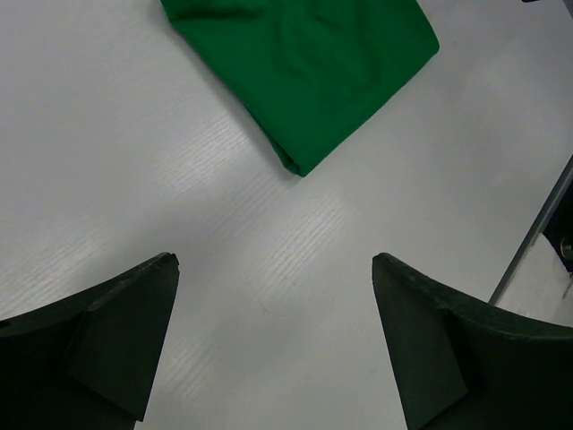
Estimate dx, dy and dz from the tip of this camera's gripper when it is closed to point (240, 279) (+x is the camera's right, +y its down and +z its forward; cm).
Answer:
(-3.1, 2.9, 11.5)

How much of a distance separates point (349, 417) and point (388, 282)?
220 mm

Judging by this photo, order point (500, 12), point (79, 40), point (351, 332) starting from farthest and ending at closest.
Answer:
point (500, 12) > point (351, 332) > point (79, 40)

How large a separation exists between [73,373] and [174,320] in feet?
0.56

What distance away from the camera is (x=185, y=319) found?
0.801 ft

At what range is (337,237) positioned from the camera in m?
0.31

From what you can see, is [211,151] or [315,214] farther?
[315,214]

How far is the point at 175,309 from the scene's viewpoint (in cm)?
24.2

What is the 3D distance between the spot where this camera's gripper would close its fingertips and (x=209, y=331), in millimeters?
129

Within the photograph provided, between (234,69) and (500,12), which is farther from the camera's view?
(500,12)

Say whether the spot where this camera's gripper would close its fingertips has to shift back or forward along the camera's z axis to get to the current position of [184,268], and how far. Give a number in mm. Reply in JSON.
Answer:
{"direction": "forward", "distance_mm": 98}

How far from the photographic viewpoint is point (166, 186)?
248 mm

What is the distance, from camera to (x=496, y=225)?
41.1 cm

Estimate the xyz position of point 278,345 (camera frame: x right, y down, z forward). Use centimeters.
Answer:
(-0.8, 9.8, 27.3)

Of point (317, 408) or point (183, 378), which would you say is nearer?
point (183, 378)

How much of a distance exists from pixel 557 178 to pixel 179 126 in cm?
50.8

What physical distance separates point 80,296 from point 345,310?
0.787 feet

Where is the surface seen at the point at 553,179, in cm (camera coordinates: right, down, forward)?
(36.6, -5.6, 47.8)

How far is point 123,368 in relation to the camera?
3.96 inches

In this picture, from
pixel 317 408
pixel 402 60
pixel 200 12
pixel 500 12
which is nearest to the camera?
pixel 200 12

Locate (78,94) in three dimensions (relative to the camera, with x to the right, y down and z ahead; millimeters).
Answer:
(-139, -83, 229)

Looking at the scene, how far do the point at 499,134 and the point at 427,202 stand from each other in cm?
16.3

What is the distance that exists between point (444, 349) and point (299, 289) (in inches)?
8.17

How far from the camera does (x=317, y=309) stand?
29.2cm

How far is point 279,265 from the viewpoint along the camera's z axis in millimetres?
281

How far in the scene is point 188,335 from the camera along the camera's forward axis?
0.24 metres

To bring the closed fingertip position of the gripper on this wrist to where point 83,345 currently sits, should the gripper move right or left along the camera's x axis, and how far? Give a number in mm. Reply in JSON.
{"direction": "left", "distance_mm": 43}
